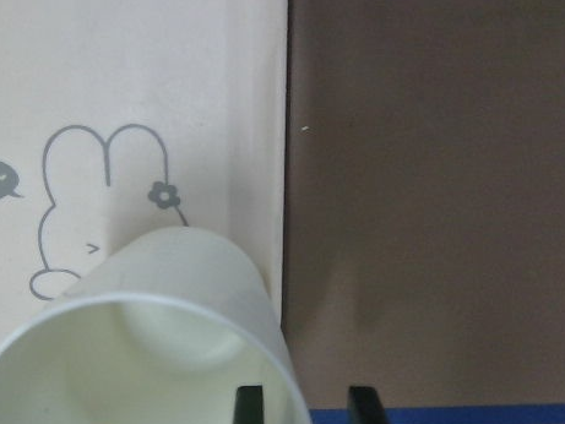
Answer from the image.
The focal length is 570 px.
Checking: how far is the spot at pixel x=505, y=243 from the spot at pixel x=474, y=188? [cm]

It comes to 2.4 centimeters.

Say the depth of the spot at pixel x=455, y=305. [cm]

That's 20.9 centimeters.

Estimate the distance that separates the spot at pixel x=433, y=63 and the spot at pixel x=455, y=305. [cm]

Best guess: 8.7 centimeters.

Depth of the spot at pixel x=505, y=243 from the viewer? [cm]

That's 20.3 centimeters.

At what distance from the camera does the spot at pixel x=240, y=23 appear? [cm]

Close to 17.9 centimeters.

